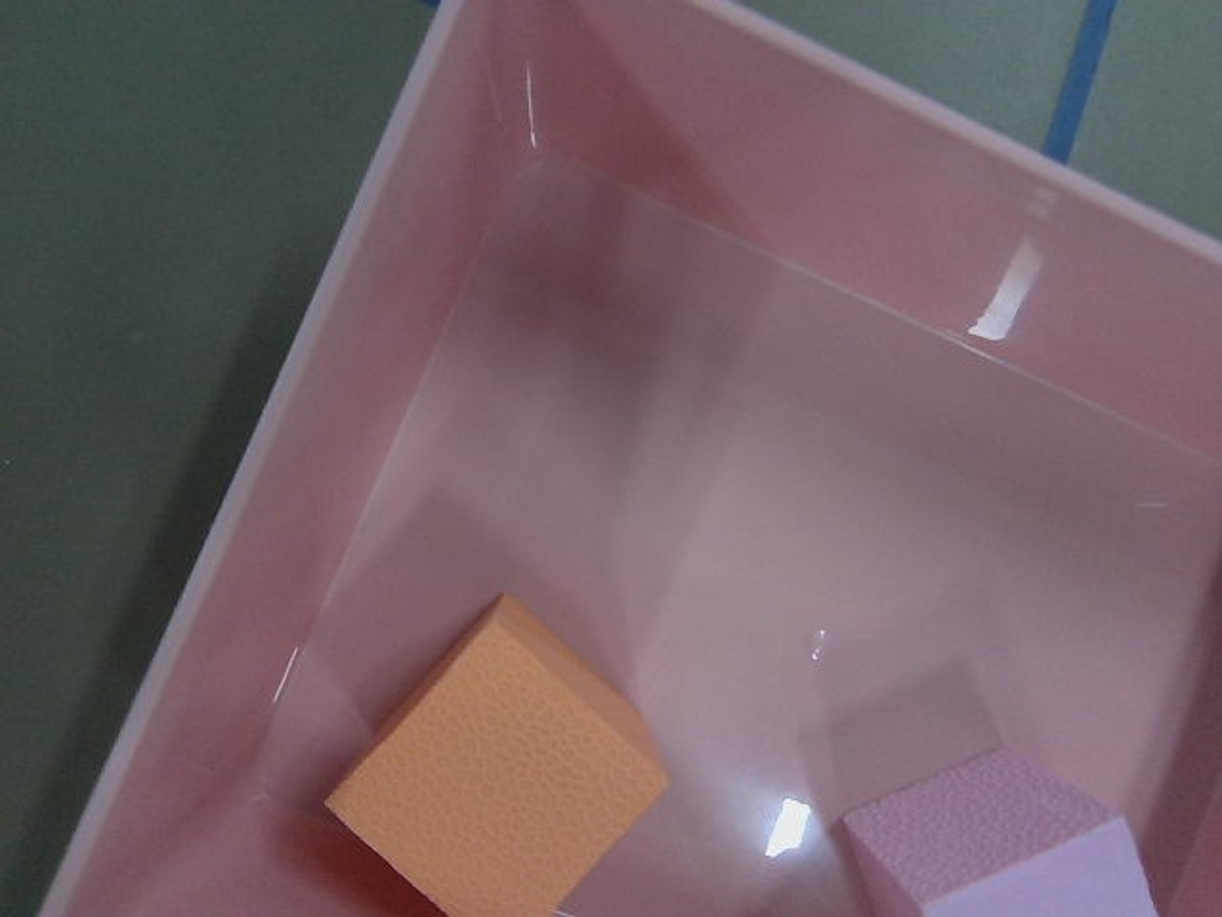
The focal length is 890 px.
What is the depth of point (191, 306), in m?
0.280
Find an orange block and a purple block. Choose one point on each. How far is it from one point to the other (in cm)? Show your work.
Orange block: at (516, 765), depth ≈ 22.3 cm
Purple block: at (995, 839), depth ≈ 24.5 cm
Difference in the image plane ≈ 13.3 cm
Depth difference = 24.5 − 22.3 = 2.2 cm
Straight-line distance = √(difference in the image plane² + depth difference²) = √(13.3² + 2.2²) = 13.5 cm
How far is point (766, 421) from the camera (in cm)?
29.1
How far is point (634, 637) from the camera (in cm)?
28.6
